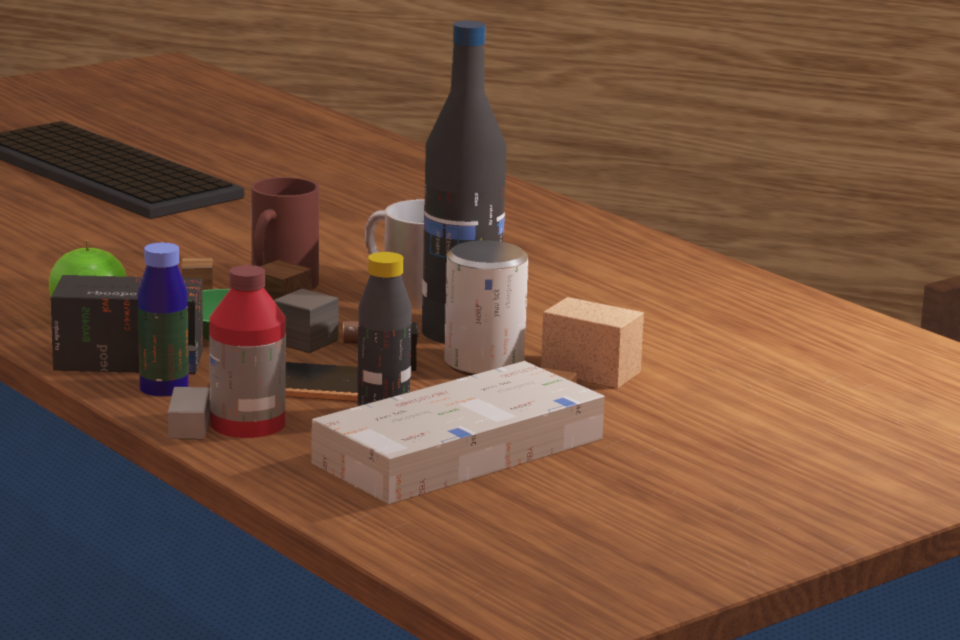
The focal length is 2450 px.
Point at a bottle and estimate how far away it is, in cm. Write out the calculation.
Location: (461, 173)
Edge pixels: (425, 181), (504, 183)
Size in the image = sqrt((504 - 425)^2 + (183 - 181)^2) = 79 px
Real size: about 7.4 cm
Distance from the camera = focal length * real size / size in the image = 2450 * 7.4 / 79 = 229.5 cm
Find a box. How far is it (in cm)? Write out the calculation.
Location: (593, 341)
Edge pixels: (542, 332), (641, 352)
Size in the image = sqrt((641 - 542)^2 + (352 - 332)^2) = 101 px
Real size: about 9.3 cm
Distance from the camera = focal length * real size / size in the image = 2450 * 9.3 / 101 = 225.6 cm
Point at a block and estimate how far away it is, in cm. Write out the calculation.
Location: (309, 319)
Edge pixels: (303, 289), (319, 348)
Size in the image = sqrt((319 - 303)^2 + (348 - 289)^2) = 61 px
Real size: about 6.0 cm
Distance from the camera = focal length * real size / size in the image = 2450 * 6.0 / 61 = 241.0 cm
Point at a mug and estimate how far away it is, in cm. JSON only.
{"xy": [285, 223], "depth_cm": 242.4}
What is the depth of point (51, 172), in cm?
279.2
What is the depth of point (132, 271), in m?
2.501
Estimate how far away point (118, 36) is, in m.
5.149
